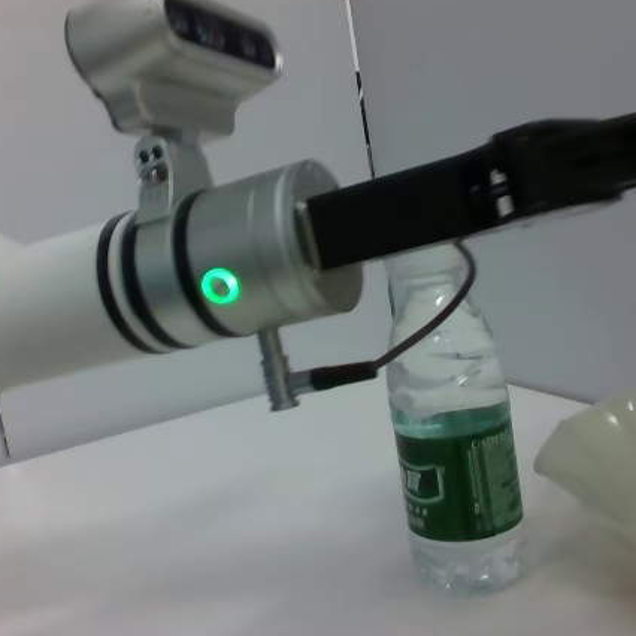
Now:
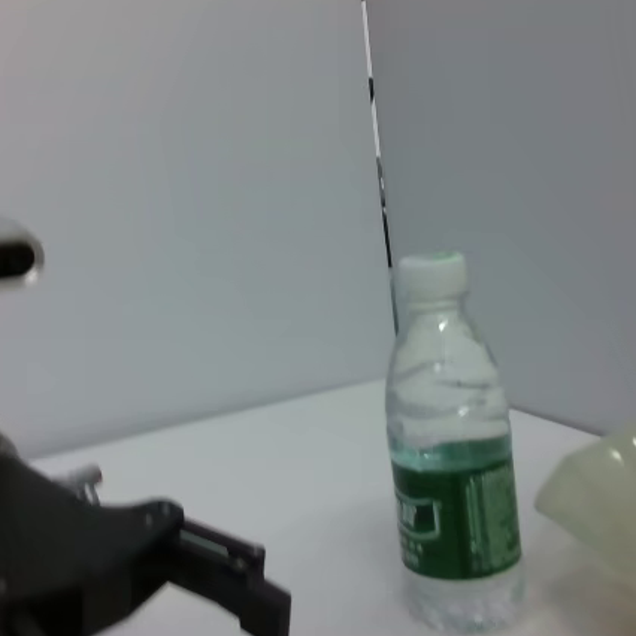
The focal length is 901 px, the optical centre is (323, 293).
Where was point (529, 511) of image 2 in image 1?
[529, 474]
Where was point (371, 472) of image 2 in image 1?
[374, 451]
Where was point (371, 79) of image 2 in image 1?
[357, 72]
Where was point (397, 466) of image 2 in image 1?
[401, 436]
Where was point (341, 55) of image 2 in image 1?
[327, 47]
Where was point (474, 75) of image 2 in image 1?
[458, 59]
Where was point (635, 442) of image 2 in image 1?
[630, 406]
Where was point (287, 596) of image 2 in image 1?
moved
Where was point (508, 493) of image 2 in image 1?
[508, 456]
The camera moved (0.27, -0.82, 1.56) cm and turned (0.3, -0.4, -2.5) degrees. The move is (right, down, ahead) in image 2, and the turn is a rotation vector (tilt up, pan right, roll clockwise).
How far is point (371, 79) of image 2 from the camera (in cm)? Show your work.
Match in image 1: (357, 72)
Lens distortion: small
With the camera's turn undone = (357, 72) rotated by (-0.3, 0.4, 2.5) degrees = (373, 79)
Parallax in x = 373 − 371 = 2 px, too small to triangulate
Estimated depth ≈ 90.6 cm
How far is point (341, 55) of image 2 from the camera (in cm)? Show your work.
Match in image 1: (327, 47)
Lens distortion: small
With the camera's turn undone = (327, 47) rotated by (-0.3, 0.4, 2.5) degrees = (344, 53)
Parallax in x = 344 − 341 = 3 px, too small to triangulate
Estimated depth ≈ 89.2 cm
